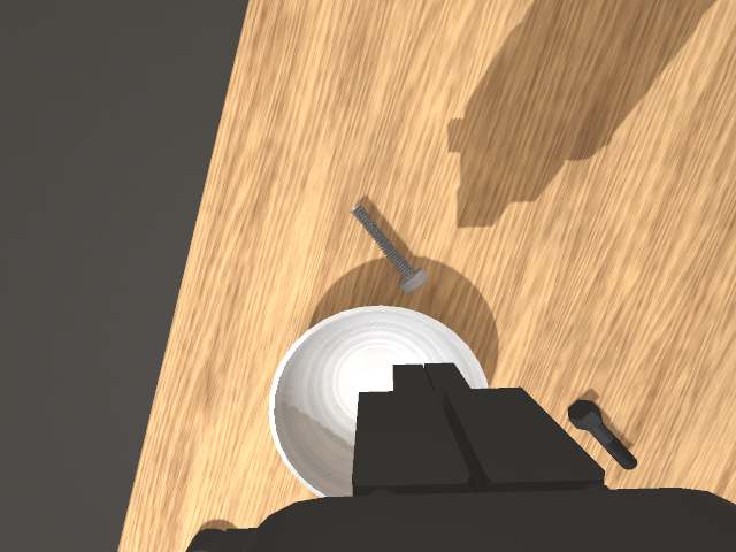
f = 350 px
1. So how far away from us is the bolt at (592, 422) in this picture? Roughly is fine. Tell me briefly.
Approximately 241 millimetres.
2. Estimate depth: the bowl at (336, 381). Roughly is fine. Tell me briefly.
About 254 millimetres from the camera.
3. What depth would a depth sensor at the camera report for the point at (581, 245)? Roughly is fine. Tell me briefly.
Roughly 243 millimetres from the viewpoint.
